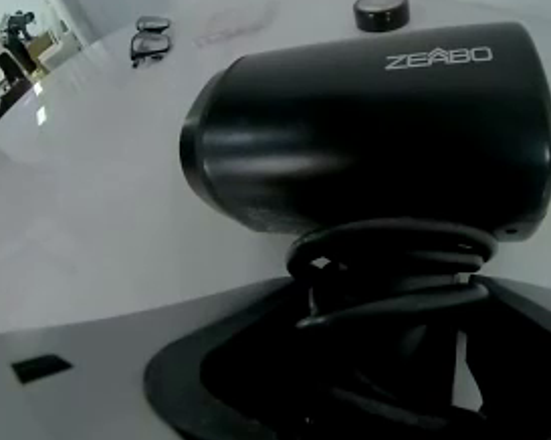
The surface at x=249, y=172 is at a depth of 0.10 m.
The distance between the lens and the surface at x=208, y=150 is 0.10 m.
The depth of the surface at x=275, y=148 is 0.09 m.
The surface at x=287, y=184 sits 0.09 m from the camera.
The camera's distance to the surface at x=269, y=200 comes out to 0.10 m.
